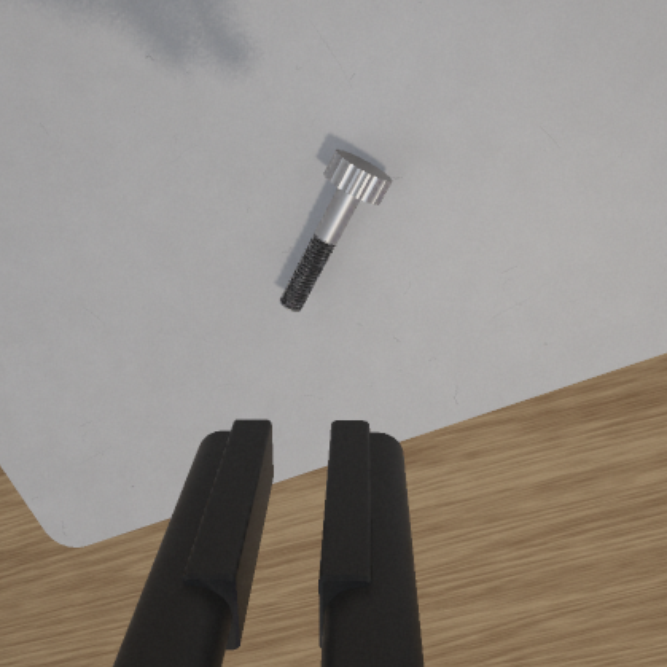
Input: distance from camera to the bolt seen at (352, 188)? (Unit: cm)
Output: 29.3 centimetres
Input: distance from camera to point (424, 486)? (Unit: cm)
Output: 38.3 centimetres
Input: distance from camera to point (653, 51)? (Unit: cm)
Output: 28.6 centimetres
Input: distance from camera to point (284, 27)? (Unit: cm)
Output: 29.5 centimetres
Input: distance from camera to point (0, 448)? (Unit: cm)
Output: 39.3 centimetres
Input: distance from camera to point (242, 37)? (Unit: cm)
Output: 29.8 centimetres
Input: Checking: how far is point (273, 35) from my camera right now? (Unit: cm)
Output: 29.7 centimetres
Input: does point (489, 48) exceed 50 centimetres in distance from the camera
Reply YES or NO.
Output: NO
